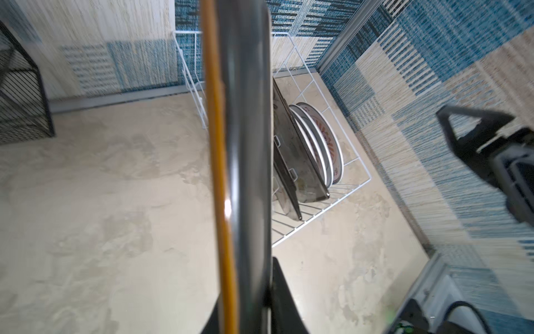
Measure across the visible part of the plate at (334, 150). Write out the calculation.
Real size ≈ 15.2 cm
Edge pixels: (309, 104), (341, 177)
Size in the image = √((341 − 309)² + (177 − 104)²) = 80 px
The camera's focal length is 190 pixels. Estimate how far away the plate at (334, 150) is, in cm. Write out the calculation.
Depth = focal length × real size / size in the image = 190 × 15.2 / 80 = 36.1 cm
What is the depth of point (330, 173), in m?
0.35
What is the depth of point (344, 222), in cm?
52.9
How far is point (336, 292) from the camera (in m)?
0.45
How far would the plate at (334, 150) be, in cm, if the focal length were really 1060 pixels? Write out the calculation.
Depth = focal length × real size / size in the image = 1060 × 15.2 / 80 = 201.4 cm
